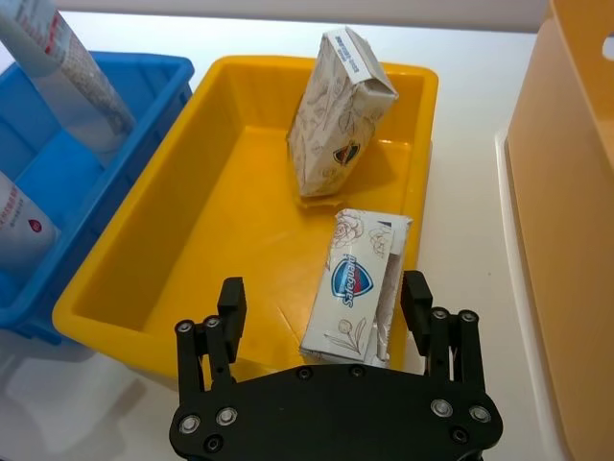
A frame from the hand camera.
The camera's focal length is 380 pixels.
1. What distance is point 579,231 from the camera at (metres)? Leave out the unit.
0.180
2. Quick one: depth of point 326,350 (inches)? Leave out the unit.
5.2
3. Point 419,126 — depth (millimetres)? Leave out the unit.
243
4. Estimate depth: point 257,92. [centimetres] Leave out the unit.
32.3
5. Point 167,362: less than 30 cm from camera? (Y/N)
Y
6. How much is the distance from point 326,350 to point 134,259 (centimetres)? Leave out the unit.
16.0
